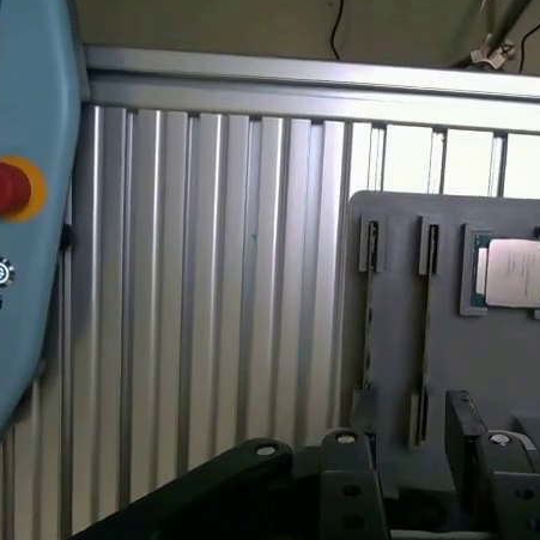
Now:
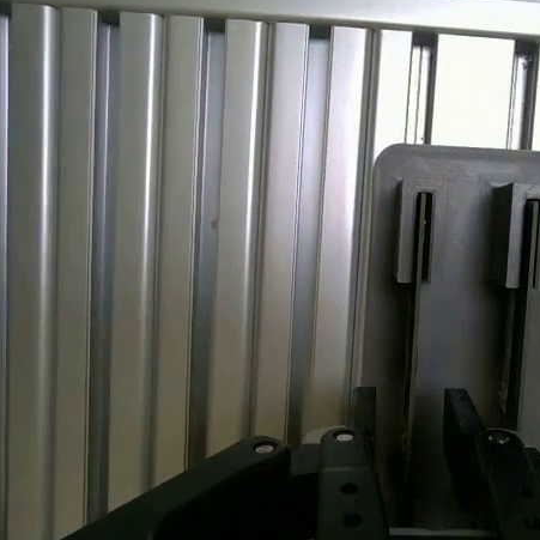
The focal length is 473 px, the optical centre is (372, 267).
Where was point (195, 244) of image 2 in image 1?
[243, 249]
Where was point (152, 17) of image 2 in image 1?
[219, 116]
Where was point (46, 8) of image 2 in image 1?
[158, 112]
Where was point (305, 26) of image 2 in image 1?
[308, 121]
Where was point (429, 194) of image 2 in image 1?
[375, 222]
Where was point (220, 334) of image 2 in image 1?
[258, 303]
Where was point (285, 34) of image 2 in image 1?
[296, 125]
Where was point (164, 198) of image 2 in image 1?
[225, 222]
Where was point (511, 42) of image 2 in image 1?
[430, 129]
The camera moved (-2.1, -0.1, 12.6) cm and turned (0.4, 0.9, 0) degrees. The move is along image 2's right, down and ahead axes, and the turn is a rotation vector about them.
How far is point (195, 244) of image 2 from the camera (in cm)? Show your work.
In image 1: (243, 249)
Lens distortion: small
Without the rotation = (243, 249) rotated by (-0.4, -0.9, 0) degrees = (235, 252)
Disparity in x = 235 - 195 = 40 px
Pixels from centre = 235 - 372 = -137 px
Depth = (focal length · move right - pixels from centre · move ahead) / disparity = (473 · (-2.1) - (-137) · 12.6) / 40 = (-993.3 - (-1726.2)) / 40 = 732.9 / 40 = 18.3 cm
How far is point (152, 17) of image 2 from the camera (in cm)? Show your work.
In image 1: (219, 116)
Lens distortion: small
Without the rotation = (219, 116) rotated by (-0.4, -0.9, 0) degrees = (211, 119)
Disparity in y = 119 - 17 = 102 px
Pixels from centre = 119 - 267 = -148 px
Depth = (focal length · move down - pixels from centre · move ahead) / disparity = (473 · (-0.1) - (-148) · 12.6) / 102 = (-47.3 - (-1864.8)) / 102 = 1817.5 / 102 = 17.8 cm
